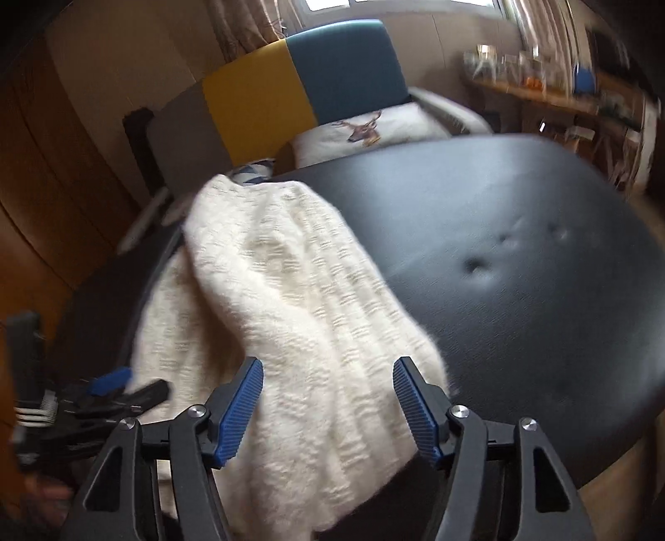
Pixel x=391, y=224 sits 28 centimeters from the camera.
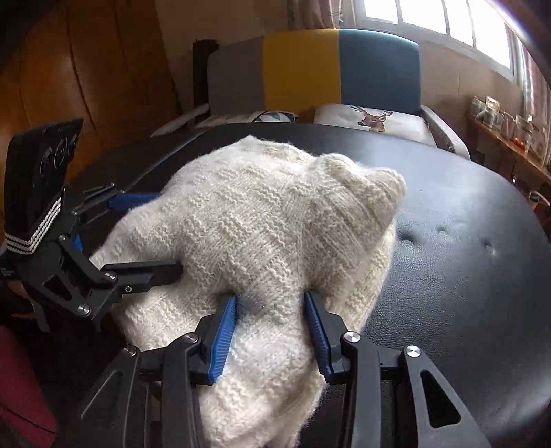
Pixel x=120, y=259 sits 12 centimeters from the camera.
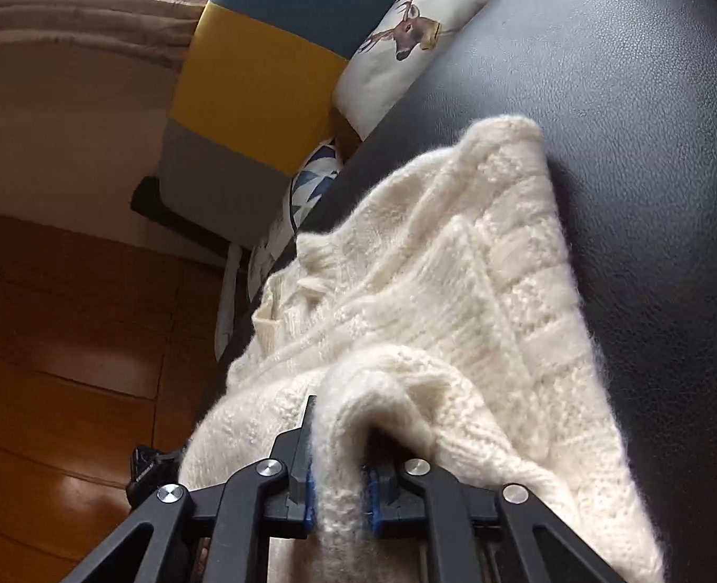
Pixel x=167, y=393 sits 114 centimeters from the camera.
